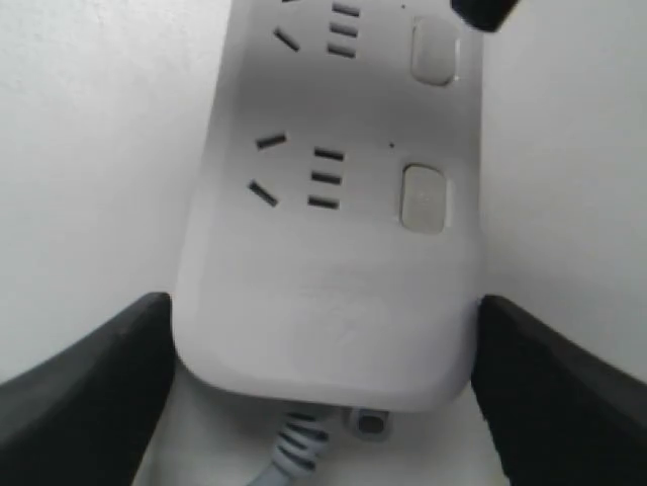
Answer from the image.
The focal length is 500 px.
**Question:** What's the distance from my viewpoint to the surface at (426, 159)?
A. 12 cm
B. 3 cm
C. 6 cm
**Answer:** A

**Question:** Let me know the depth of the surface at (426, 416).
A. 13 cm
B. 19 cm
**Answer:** A

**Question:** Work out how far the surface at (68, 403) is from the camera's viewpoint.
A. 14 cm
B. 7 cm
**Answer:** B

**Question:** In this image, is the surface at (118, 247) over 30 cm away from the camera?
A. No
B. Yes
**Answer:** A

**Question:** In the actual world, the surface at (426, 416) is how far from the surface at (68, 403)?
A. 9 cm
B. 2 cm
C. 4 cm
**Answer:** A

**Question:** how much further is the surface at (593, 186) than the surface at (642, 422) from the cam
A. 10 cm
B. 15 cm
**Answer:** A

